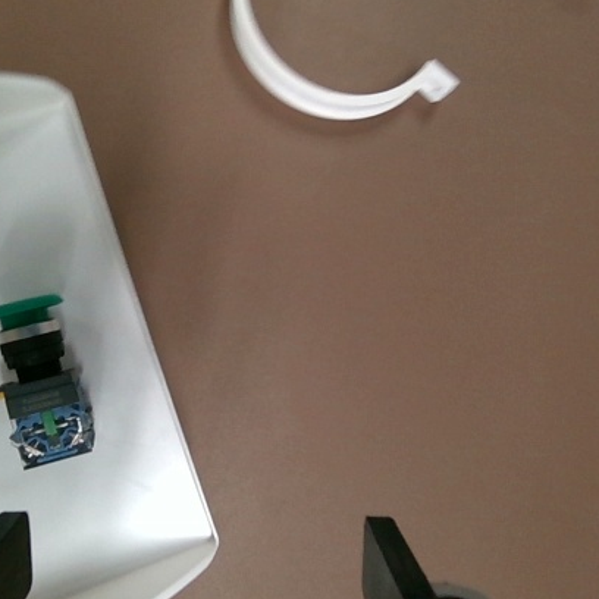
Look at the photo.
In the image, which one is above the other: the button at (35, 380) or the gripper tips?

The button at (35, 380).

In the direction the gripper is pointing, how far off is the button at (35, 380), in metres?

0.116 metres.

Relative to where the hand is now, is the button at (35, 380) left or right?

Left.

